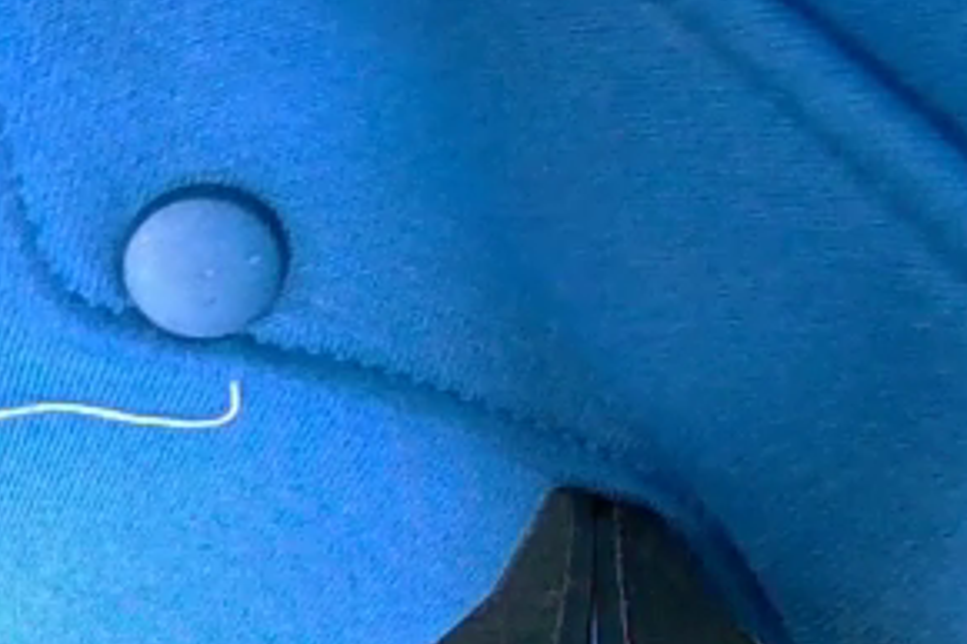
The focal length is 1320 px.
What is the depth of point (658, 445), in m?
0.126
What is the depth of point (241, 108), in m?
0.123
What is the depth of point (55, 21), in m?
0.120
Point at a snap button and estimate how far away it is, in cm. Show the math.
Position in the image: (208, 248)
Edges: (205, 191), (205, 338)
Size in pixels = 338 − 191 = 147 px
True size ≈ 1.5 cm
Depth = focal length × true size ÷ size in pixels = 1320 × 1.5 ÷ 147 = 13.5 cm
